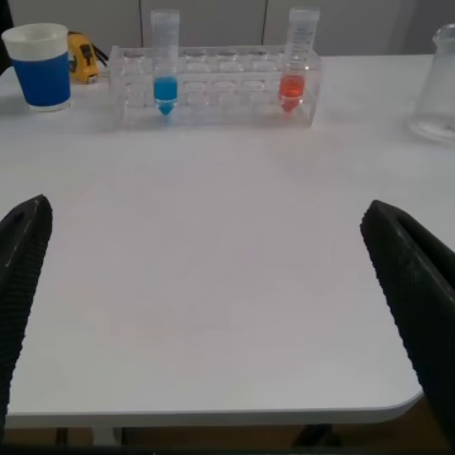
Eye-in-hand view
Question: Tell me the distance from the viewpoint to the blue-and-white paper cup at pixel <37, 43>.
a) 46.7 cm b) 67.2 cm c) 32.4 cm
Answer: a

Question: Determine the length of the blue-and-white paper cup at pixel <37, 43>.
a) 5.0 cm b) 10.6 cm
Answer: b

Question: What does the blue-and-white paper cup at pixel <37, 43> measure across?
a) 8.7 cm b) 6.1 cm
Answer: b

